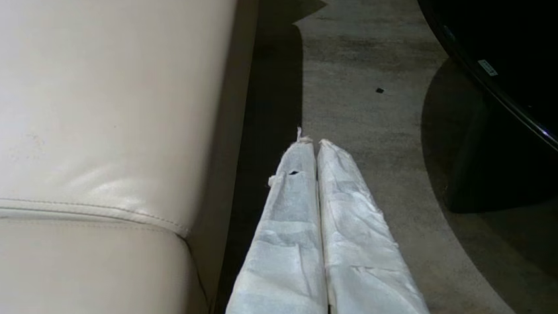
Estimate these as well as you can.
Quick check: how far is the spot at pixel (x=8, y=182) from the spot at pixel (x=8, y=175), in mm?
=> Approximately 8 millimetres.
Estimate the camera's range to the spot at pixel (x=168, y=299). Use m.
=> Approximately 0.305 metres.
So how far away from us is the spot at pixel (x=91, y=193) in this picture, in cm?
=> Approximately 34.8 centimetres.
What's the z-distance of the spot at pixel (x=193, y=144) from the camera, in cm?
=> Approximately 39.1 centimetres.
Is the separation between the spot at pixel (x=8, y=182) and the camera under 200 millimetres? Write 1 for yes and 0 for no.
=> 0
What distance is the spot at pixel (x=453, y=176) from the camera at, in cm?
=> Approximately 78.0 centimetres.
